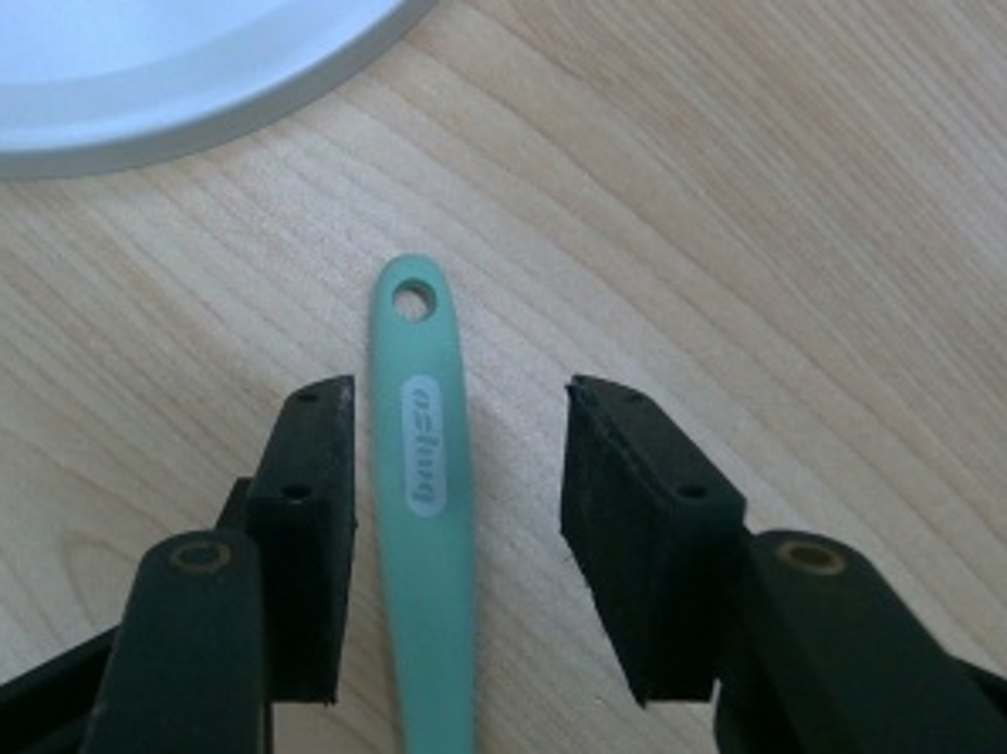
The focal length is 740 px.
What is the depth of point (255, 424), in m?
0.136
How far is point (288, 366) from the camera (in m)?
0.137
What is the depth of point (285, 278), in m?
0.138
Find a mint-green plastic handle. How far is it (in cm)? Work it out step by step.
Position in the image: (420, 387)
Edge pixels: (381, 528), (472, 521)
Span in pixels = sqrt((472 - 381)^2 + (528 - 521)^2) = 91 px
Real span: about 1.6 cm
Depth = focal length * real span / span in pixels = 740 * 1.6 / 91 = 13.0 cm
